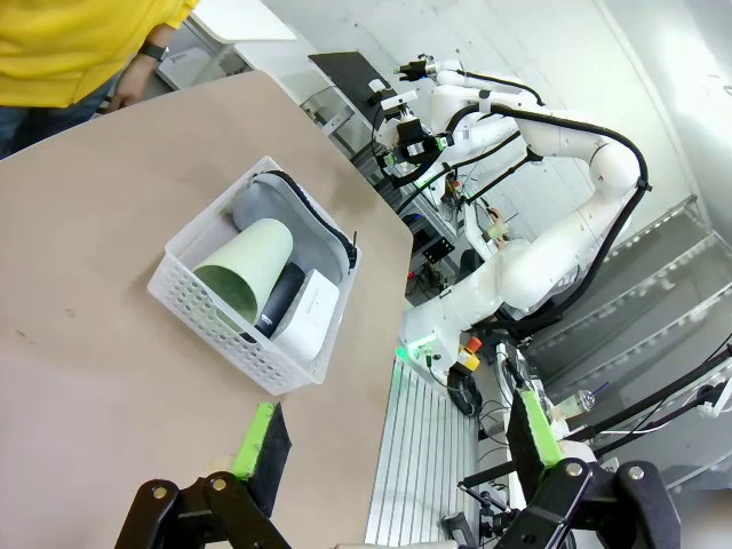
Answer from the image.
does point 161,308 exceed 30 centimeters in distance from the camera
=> Yes
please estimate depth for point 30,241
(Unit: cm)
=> Approximately 30.6 centimeters.
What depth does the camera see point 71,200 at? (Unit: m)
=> Estimated at 0.366 meters.
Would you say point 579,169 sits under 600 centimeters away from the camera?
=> Yes
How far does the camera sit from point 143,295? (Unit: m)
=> About 0.393 meters from the camera.
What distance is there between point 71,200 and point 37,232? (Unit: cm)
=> My estimate is 6.3 centimeters.
